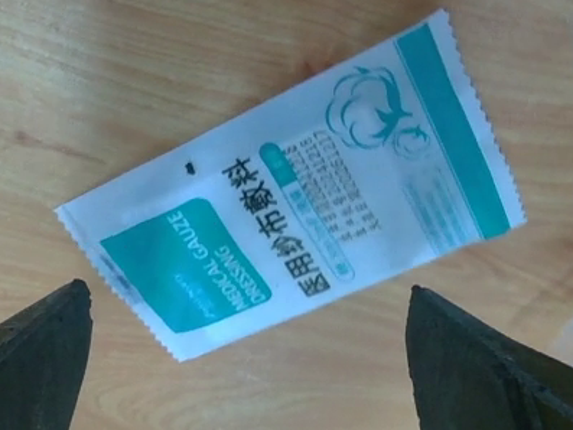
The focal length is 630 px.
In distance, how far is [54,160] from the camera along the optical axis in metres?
0.14

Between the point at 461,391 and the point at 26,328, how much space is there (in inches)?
3.10

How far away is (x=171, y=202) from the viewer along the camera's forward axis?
5.86 inches

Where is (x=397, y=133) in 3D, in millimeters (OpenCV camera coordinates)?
(24, -18, 140)

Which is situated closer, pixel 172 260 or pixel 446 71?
pixel 446 71

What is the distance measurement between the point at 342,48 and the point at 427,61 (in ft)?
0.06

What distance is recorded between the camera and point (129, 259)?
6.24 inches

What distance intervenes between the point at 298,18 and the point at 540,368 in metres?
0.08

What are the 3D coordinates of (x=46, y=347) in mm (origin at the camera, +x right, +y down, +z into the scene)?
(-46, 25, 116)

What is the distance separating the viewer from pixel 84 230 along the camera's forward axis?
0.508ft

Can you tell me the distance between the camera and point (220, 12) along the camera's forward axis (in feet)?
0.42

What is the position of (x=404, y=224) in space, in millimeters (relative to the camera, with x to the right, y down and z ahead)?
(28, 2, 153)

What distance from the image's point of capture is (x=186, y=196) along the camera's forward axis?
14.8 centimetres

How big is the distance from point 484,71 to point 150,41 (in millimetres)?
71

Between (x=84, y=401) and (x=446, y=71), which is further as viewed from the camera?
(x=84, y=401)

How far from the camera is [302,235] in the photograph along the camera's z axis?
15.4cm

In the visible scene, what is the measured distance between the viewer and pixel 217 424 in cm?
19.9

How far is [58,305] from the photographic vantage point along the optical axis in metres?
0.12

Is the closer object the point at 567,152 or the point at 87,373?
the point at 567,152

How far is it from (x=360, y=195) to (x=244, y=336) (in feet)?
0.19

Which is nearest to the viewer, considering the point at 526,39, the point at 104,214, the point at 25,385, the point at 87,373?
the point at 25,385

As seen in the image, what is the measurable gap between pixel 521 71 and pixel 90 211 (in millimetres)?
104

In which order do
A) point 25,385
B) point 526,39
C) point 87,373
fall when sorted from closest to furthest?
point 25,385
point 526,39
point 87,373
